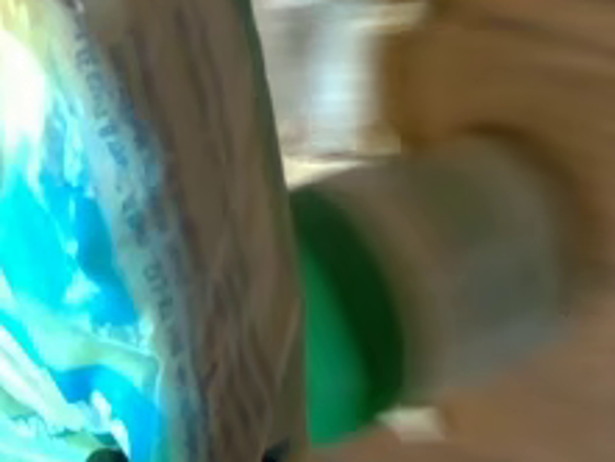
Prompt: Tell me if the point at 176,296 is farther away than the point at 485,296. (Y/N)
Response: N

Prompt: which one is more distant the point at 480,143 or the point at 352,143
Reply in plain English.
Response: Between the point at 352,143 and the point at 480,143, the one that lies farther from the camera is the point at 352,143.

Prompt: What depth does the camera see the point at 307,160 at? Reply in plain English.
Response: The camera depth at the point at 307,160 is 33.0 centimetres.

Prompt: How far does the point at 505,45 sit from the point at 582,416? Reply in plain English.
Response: The distance of the point at 582,416 from the point at 505,45 is about 11.0 centimetres.

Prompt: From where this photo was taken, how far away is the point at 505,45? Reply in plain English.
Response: Relative to the camera, the point at 505,45 sits at a depth of 25.4 centimetres.

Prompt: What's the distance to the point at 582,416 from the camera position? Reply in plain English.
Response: The photo places the point at 582,416 at a depth of 27.6 centimetres.

